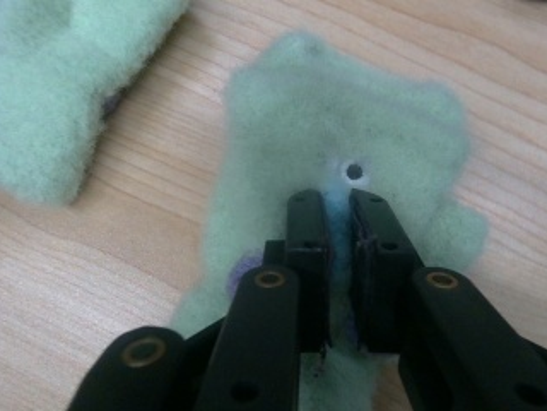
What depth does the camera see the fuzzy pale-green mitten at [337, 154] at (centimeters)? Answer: 8.8 cm
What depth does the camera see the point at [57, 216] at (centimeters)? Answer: 12.4 cm
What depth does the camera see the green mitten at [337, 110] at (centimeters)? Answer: 8.8 cm
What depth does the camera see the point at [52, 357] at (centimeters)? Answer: 11.5 cm
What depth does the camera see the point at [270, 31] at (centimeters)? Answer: 13.5 cm
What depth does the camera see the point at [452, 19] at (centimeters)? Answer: 13.3 cm
